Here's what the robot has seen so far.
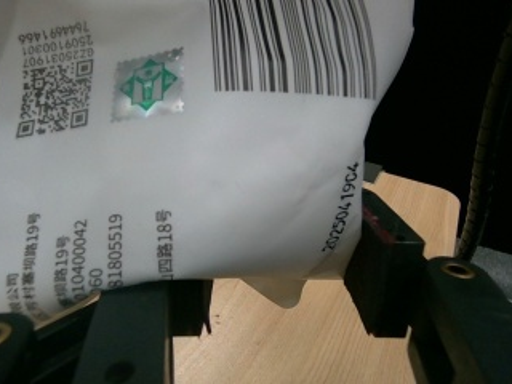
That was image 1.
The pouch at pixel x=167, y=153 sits 0.062 metres from the camera.
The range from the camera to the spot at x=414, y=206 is 0.339 metres.
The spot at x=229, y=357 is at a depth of 0.200 metres.
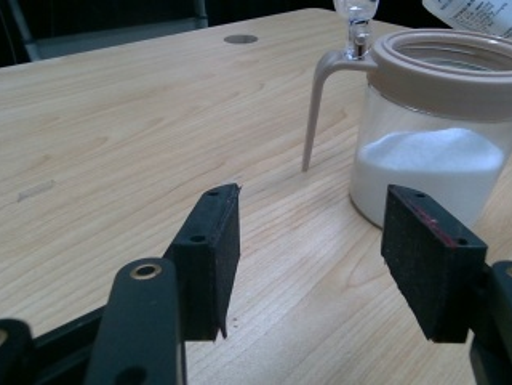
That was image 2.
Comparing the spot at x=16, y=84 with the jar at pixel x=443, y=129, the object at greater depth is the spot at x=16, y=84.
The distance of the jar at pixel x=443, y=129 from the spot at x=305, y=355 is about 0.115 metres.
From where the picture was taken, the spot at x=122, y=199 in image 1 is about 0.061 metres away.
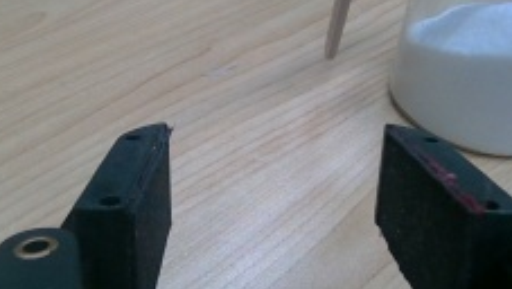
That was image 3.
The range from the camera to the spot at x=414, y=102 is 0.210 metres.
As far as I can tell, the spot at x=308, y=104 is 0.223 metres from the camera.
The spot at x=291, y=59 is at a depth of 0.249 metres.
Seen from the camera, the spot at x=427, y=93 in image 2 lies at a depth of 0.141 metres.
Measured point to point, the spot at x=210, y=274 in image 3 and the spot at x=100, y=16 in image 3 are 0.180 metres apart.
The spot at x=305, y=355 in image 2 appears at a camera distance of 0.143 metres.
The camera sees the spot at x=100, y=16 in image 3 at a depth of 0.274 metres.
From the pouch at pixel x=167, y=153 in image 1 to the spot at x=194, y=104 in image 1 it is 0.010 metres.
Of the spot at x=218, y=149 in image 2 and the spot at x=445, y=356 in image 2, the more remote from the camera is the spot at x=218, y=149 in image 2.
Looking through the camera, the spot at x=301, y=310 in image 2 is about 0.159 metres away.
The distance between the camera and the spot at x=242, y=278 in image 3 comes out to 0.157 metres.
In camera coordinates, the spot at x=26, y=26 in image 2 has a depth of 1.345 metres.
